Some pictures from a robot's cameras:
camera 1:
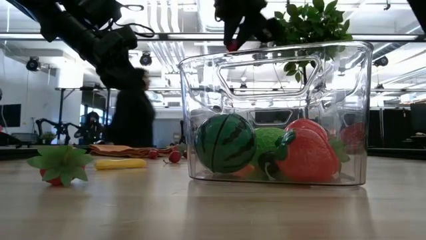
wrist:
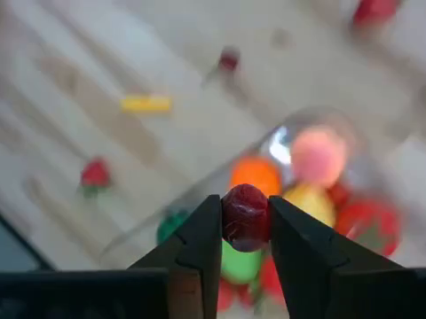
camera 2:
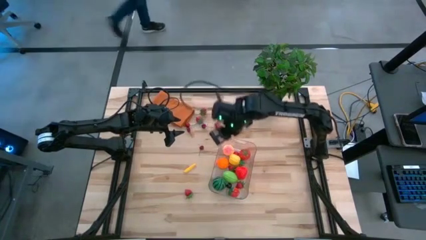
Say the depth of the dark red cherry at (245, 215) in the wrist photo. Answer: 99 millimetres
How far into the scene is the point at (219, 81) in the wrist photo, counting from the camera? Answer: 315 millimetres
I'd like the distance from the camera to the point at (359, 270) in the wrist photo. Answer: 55 millimetres
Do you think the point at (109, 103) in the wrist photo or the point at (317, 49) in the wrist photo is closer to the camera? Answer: the point at (317, 49) in the wrist photo
